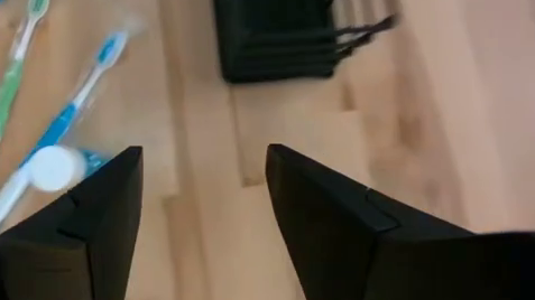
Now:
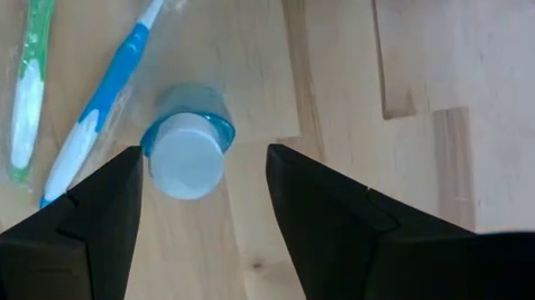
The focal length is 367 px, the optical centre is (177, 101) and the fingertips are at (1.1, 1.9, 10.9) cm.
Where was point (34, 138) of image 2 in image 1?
out of view
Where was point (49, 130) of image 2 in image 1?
out of view
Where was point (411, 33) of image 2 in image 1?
[258, 122]
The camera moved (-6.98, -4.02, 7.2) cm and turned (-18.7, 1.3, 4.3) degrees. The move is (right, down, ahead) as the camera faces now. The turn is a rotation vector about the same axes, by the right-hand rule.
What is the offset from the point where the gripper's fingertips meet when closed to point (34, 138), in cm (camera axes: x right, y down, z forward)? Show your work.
Match in image 1: out of view, so can't triangulate
Depth by eye ~ 20.4 cm
Right of the camera = (x - centre x) * depth / focal length = (34 - 177) * 20.4 / 367 = -7.9 cm
Down from the camera = (y - centre y) * depth / focal length = (138 - 101) * 20.4 / 367 = 2.1 cm
Offset = (right, down, depth) - fingertips = (-7.9, 2.1, 20.4) - (1.1, 1.9, 10.9) = (-9.0, 0.2, 9.5) cm
Between the fingers? no
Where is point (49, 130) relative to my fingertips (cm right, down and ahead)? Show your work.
Match in image 1: out of view, so can't triangulate
Depth by eye ~ 20.5 cm
Right of the camera = (x - centre x) * depth / focal length = (49 - 177) * 20.5 / 367 = -7.1 cm
Down from the camera = (y - centre y) * depth / focal length = (130 - 101) * 20.5 / 367 = 1.6 cm
Offset = (right, down, depth) - fingertips = (-7.1, 1.6, 20.5) - (1.1, 1.9, 10.9) = (-8.2, -0.3, 9.6) cm
Between the fingers? no
